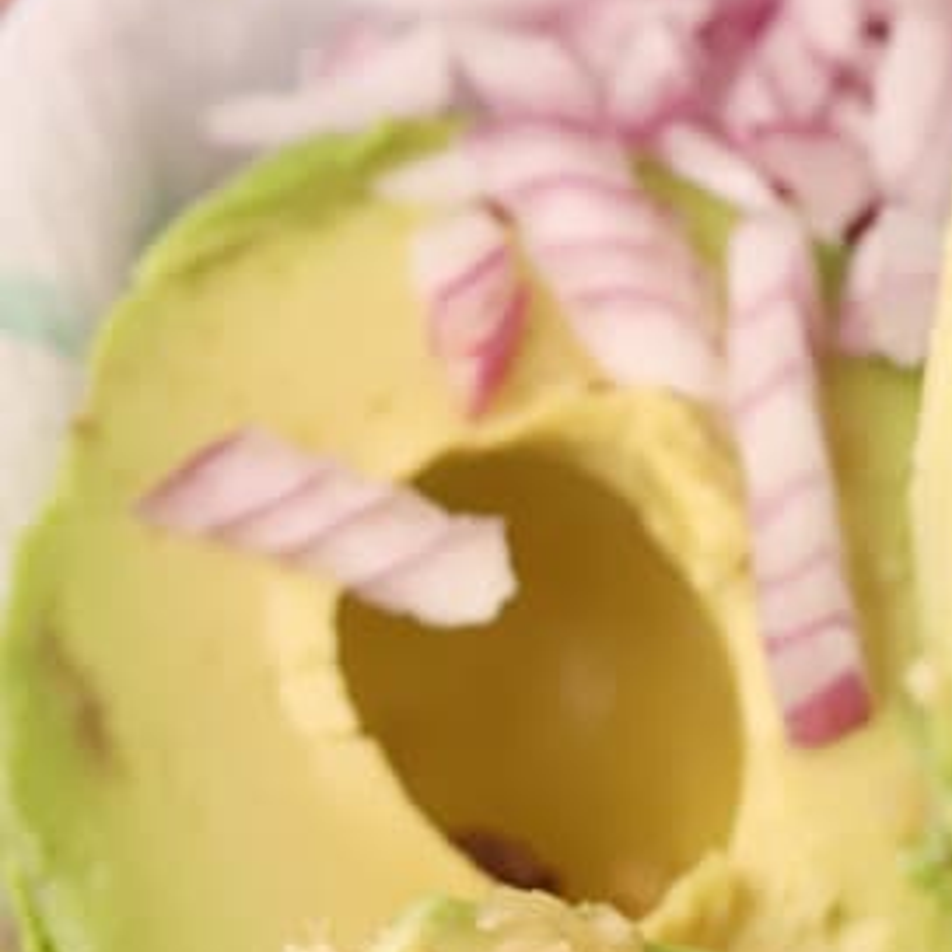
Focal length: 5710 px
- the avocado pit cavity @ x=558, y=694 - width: 3.3 cm
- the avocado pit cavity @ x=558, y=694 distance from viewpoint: 38.7 cm
